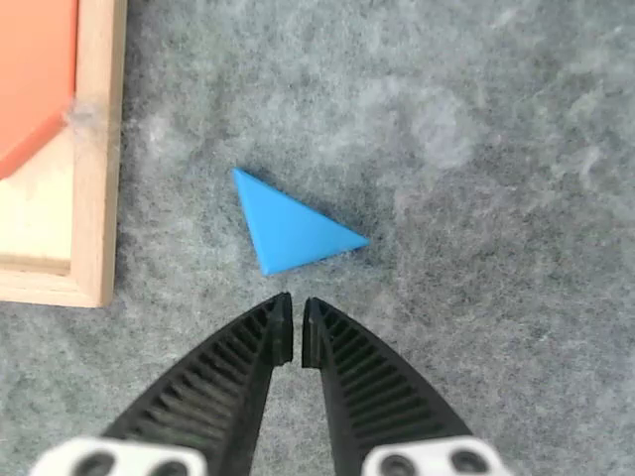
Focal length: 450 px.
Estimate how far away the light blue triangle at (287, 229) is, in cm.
13.7
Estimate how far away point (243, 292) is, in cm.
14.7
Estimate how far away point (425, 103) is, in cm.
13.8
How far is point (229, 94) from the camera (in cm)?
13.8
